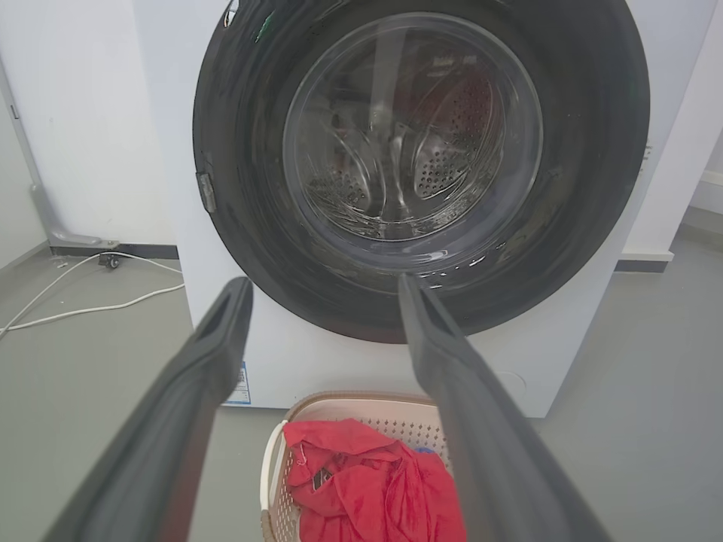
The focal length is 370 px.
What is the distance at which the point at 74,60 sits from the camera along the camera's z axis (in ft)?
2.82

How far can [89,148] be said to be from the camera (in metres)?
0.98

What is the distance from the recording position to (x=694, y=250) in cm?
136.7

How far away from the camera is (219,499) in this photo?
1.821 feet

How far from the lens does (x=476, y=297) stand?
489mm

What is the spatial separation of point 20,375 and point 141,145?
63.3 centimetres

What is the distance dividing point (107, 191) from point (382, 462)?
1.08 meters

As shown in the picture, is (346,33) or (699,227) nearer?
(346,33)

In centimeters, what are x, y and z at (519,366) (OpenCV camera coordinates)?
(25.5, 15.5, 61.4)

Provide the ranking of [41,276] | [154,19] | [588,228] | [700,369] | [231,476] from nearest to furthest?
[154,19], [588,228], [231,476], [700,369], [41,276]

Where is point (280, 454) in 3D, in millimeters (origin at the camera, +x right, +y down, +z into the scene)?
(-103, 232, 466)

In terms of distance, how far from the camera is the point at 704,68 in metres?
0.91

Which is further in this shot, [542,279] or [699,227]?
[699,227]

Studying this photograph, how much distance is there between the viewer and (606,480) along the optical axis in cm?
61.6

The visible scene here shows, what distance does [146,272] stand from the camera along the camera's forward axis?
43.39 inches

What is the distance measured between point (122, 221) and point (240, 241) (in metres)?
0.89

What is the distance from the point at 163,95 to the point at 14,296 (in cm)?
97.3

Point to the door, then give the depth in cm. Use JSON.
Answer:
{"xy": [602, 151], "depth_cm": 40.0}
